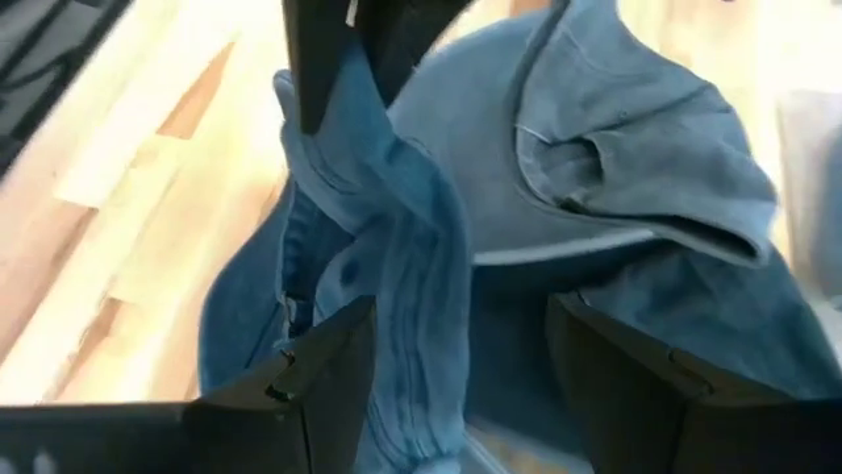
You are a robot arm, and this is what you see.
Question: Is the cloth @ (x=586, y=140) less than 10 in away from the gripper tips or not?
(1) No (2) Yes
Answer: 2

